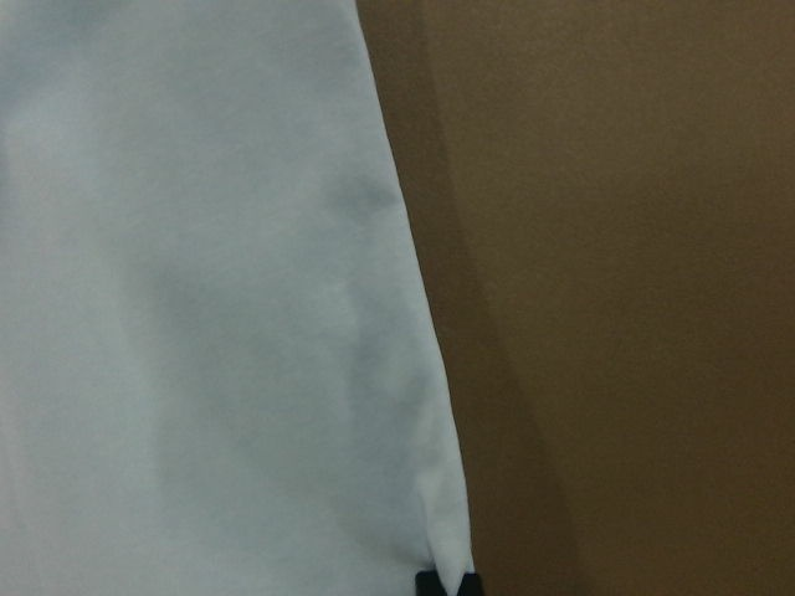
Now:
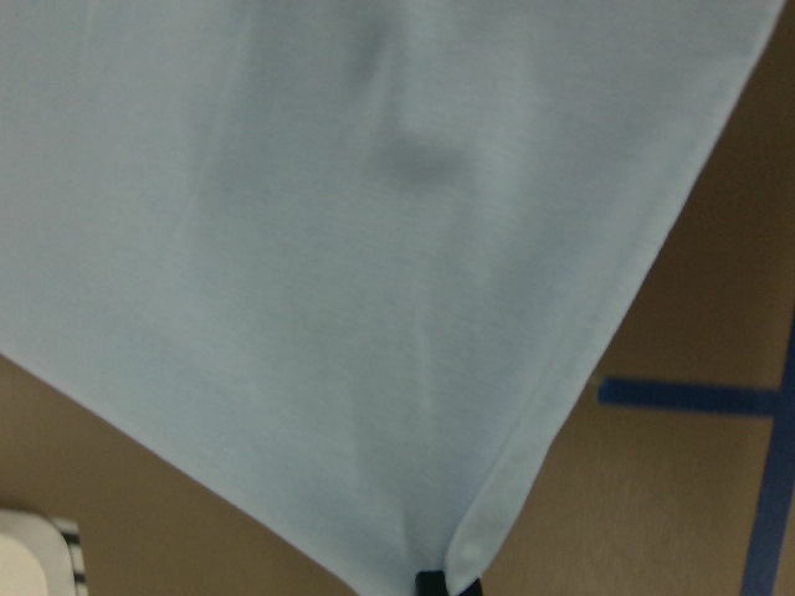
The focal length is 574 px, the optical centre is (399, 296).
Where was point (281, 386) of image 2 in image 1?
out of view
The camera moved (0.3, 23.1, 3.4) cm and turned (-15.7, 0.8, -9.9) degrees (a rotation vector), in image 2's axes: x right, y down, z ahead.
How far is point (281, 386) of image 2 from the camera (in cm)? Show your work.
Match in image 1: out of view, so can't triangulate
Depth by eye ≈ 20.1 cm
